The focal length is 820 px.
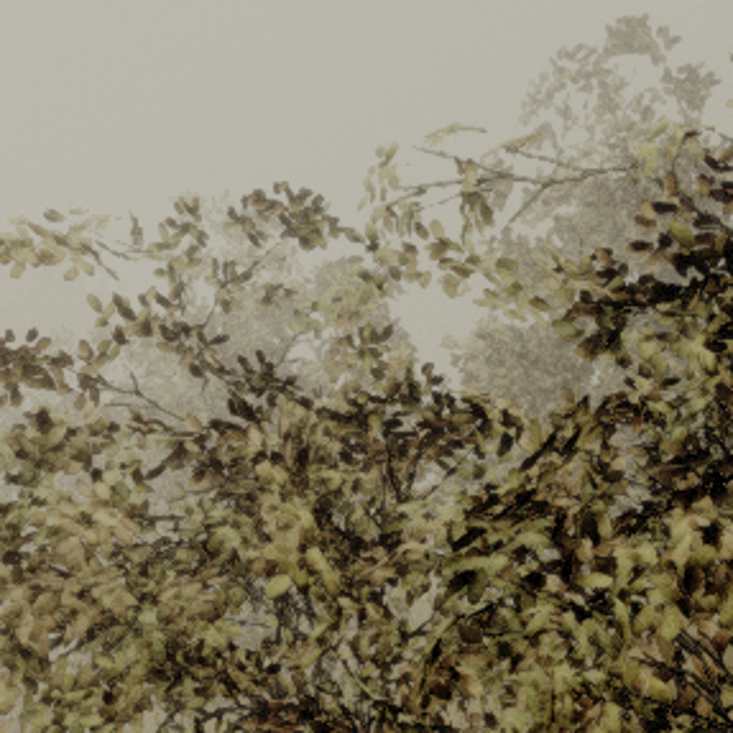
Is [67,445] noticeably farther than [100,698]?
Yes

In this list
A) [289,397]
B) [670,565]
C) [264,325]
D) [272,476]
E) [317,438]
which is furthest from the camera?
[264,325]

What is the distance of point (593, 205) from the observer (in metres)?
8.61

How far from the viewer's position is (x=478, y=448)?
2.71 meters

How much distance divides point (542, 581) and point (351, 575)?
1.01 m

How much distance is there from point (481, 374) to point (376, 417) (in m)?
7.28

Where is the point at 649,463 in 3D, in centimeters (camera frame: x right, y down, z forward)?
(102, 34, 283)

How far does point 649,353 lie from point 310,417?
148 cm

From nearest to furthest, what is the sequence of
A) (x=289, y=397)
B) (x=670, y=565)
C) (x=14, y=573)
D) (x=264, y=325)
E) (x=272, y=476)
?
(x=670, y=565) < (x=272, y=476) < (x=14, y=573) < (x=289, y=397) < (x=264, y=325)

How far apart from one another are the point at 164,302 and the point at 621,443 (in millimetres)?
6541

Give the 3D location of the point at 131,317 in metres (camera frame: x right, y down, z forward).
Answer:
(-0.88, -0.20, 3.26)

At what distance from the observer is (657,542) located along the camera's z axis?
2.38 meters

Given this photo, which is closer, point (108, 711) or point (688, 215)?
point (688, 215)

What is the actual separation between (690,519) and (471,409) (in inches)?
42.8

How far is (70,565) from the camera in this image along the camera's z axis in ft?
9.13

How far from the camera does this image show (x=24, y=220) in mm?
3367

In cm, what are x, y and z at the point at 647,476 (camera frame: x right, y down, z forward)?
(101, 39, 285)

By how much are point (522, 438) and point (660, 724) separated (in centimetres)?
94

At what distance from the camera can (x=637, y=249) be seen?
238 centimetres

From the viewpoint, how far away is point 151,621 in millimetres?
2667

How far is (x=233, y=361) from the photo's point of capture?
10043mm

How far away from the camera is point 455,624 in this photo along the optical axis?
1.68 meters
